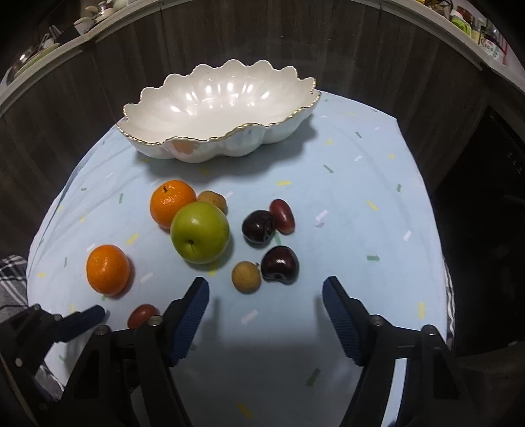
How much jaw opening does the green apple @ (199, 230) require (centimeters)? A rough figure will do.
approx. 5 centimeters
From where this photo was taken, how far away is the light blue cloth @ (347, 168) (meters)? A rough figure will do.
approx. 0.22 meters
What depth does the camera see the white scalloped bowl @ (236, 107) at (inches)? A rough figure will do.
approx. 12 inches
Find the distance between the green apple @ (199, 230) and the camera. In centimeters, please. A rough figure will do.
approx. 14 centimeters
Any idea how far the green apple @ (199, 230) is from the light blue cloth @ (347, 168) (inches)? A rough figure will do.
approx. 7 inches
